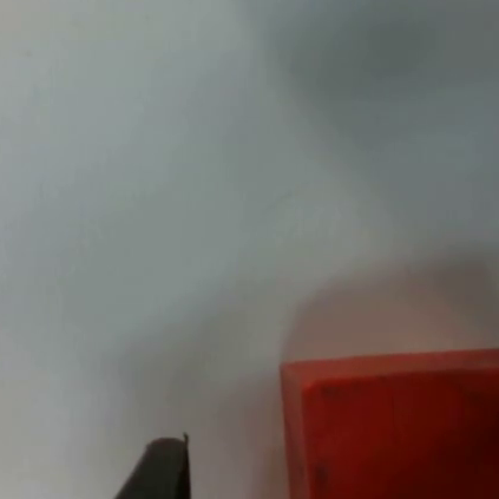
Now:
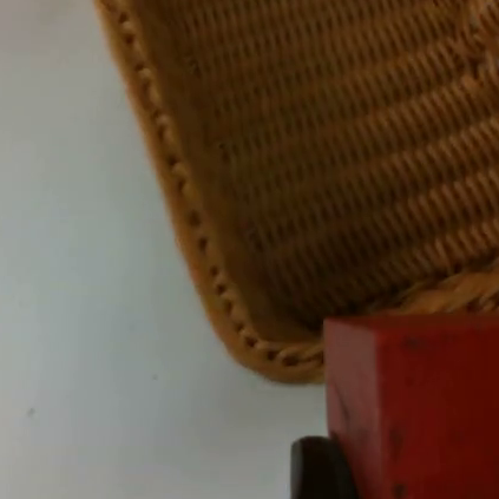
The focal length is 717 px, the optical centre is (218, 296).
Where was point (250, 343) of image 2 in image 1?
out of view
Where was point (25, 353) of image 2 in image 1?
out of view
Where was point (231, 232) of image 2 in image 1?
out of view
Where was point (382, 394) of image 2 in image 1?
on the gripper
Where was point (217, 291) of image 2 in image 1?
out of view
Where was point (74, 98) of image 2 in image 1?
out of view
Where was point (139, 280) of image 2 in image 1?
out of view
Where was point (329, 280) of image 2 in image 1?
out of view
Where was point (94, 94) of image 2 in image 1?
out of view
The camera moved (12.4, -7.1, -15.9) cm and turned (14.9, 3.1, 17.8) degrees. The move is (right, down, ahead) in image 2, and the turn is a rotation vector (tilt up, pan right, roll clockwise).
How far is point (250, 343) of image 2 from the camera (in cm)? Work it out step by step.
Match in image 1: out of view, so can't triangulate
Estimated depth ≈ 25.5 cm
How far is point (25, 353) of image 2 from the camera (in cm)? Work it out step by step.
Match in image 1: out of view, so can't triangulate
Estimated depth ≈ 32.2 cm
